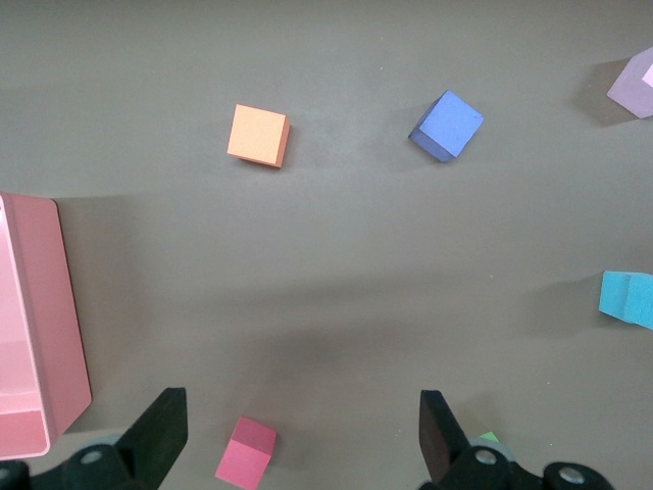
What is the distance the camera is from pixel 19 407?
0.562m

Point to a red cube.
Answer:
(246,450)

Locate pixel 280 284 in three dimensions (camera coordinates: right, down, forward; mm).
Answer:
(-69, 49, 554)

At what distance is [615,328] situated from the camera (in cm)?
57.0

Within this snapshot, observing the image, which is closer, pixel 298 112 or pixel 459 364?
pixel 298 112

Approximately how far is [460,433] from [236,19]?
554 millimetres

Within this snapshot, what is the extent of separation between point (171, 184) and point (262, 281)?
0.592ft

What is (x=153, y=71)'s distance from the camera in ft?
1.698

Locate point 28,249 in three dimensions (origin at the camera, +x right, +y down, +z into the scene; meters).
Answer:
(-0.356, 0.000, 0.463)

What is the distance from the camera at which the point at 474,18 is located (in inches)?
20.35

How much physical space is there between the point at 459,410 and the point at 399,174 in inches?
14.03

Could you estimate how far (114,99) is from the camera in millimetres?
521

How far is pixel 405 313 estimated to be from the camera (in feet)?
1.841

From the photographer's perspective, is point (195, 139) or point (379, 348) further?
point (379, 348)

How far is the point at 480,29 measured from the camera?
0.518 metres

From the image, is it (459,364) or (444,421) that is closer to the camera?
(444,421)

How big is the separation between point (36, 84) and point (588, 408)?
89.8cm

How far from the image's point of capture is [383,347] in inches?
22.30
